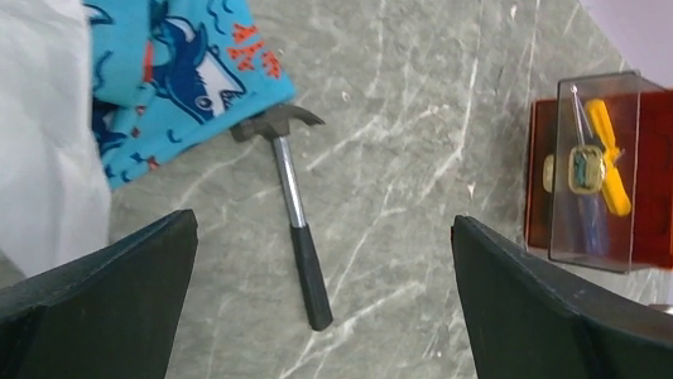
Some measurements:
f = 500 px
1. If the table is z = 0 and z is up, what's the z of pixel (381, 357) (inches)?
It's 0.0 in up.
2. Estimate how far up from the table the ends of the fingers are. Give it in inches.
I'd estimate 7.0 in.
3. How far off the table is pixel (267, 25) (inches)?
It's 0.0 in up.
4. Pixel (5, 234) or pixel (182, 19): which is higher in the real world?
Pixel (5, 234) is higher.
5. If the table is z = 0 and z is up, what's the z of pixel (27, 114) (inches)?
It's 2.2 in up.
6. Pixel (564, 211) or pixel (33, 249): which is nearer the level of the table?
It's pixel (33, 249).
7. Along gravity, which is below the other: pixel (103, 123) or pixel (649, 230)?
Pixel (103, 123) is lower.
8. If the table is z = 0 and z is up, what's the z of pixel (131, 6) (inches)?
Its height is 1.8 in.
